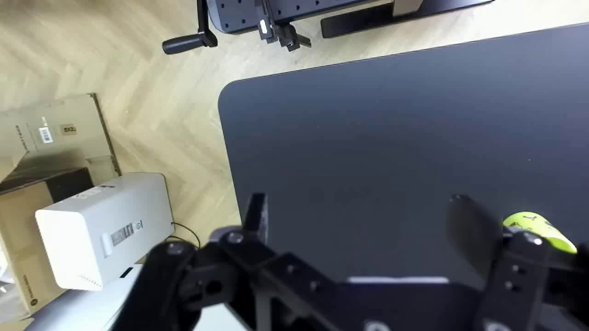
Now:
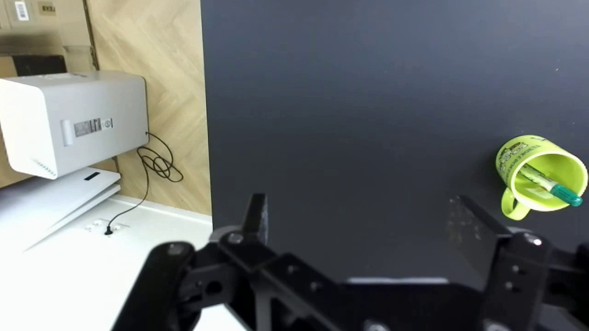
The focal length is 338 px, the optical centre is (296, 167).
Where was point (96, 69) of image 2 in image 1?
[119, 174]
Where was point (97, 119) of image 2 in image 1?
[129, 224]
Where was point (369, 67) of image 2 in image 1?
[376, 176]
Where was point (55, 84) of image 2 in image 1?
[91, 203]
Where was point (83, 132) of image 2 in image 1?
[119, 239]
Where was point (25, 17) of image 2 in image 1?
[50, 140]
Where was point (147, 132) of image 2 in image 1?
[172, 222]
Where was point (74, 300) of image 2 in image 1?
out of view
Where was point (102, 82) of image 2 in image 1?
[129, 189]
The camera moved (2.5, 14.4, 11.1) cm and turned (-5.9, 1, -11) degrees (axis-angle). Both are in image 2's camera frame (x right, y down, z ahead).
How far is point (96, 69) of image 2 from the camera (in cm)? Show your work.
Same point in image 1: (119, 174)
Lens distortion: small
Without the rotation = (119, 174) rotated by (5.9, -1, 11) degrees = (115, 104)
Parallax in y = 104 - 69 = 35 px
Pixels from centre = 104 - 167 = -63 px
Depth = (focal length · move down - pixels from centre · move ahead) / parallax = (338 · 14.4 - (-63) · 11.1) / 35 = (4867.2 - (-699.3)) / 35 = 5566.5 / 35 = 159.0 cm
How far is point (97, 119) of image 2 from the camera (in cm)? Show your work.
Same point in image 1: (129, 224)
Lens distortion: small
Without the rotation = (129, 224) rotated by (5.9, -1, 11) degrees = (118, 156)
Parallax in y = 156 - 119 = 37 px
Pixels from centre = 156 - 167 = -11 px
Depth = (focal length · move down - pixels from centre · move ahead) / parallax = (338 · 14.4 - (-11) · 11.1) / 37 = (4867.2 - (-122.1)) / 37 = 4989.3 / 37 = 134.8 cm
